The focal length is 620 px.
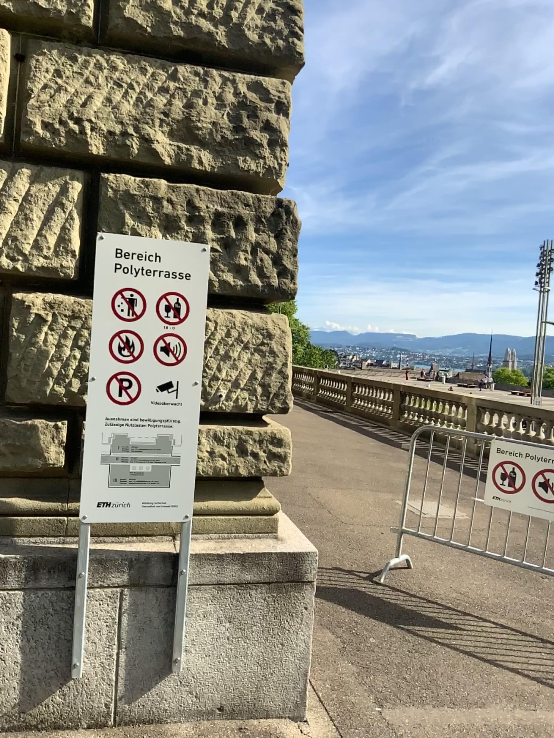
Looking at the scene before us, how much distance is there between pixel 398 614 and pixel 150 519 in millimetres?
2107

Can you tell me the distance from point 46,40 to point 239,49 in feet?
2.57

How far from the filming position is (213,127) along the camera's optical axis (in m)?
2.58

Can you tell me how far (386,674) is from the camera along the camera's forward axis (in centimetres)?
305

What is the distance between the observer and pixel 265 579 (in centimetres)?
257

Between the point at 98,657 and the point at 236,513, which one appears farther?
the point at 236,513

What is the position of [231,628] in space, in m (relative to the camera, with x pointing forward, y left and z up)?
(2.55, 0.19, -1.11)

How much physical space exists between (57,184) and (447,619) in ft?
10.7

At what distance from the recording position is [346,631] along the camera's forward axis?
347 centimetres

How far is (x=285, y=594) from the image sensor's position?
8.53 feet

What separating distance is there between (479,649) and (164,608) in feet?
6.38

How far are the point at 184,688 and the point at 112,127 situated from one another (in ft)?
7.56

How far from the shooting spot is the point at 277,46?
2646 mm

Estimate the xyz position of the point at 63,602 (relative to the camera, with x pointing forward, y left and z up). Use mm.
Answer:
(2398, 827, -942)

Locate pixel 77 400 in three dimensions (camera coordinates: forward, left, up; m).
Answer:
(2.55, 0.82, -0.17)

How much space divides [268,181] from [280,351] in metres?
0.75

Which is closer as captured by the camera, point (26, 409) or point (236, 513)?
point (26, 409)

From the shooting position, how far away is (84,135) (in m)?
2.47

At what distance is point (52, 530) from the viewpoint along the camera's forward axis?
2.46 metres

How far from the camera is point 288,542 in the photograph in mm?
2652
